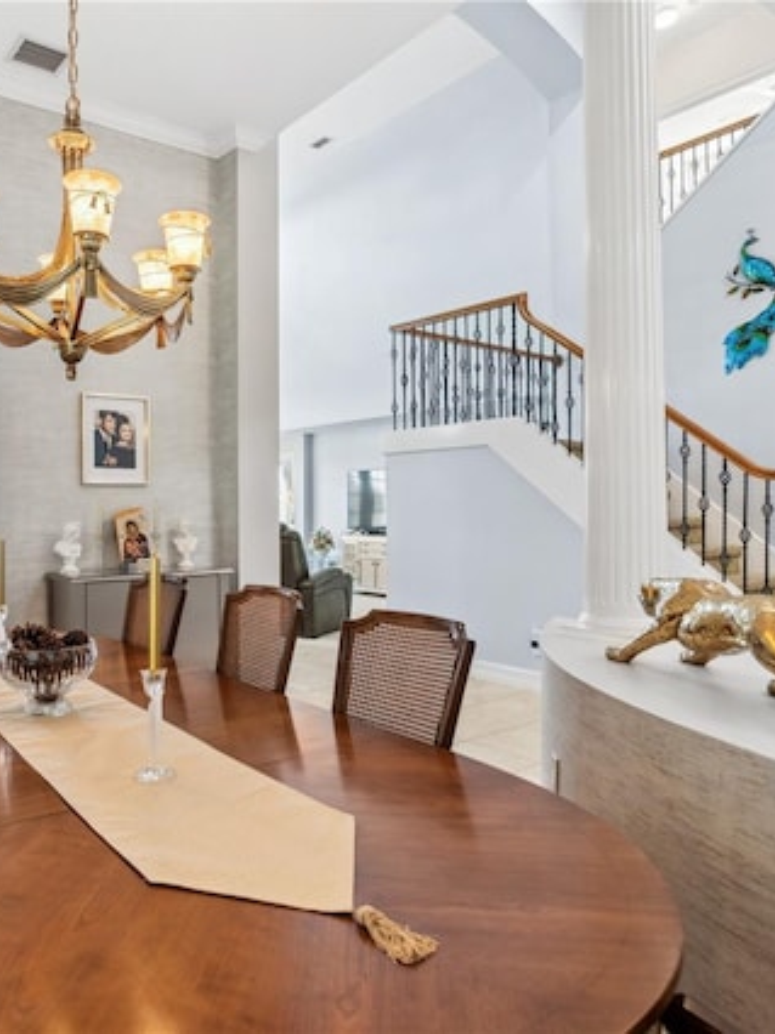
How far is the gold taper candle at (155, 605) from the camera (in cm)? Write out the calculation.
Edge pixels: (154, 553), (154, 671)
Physical span ≈ 21.6 cm
Span in the image = 671 - 553 = 118 px
Focal length ≈ 770 px
Depth = focal length × physical span / span in the image = 770 × 21.6 / 118 = 140.9 cm
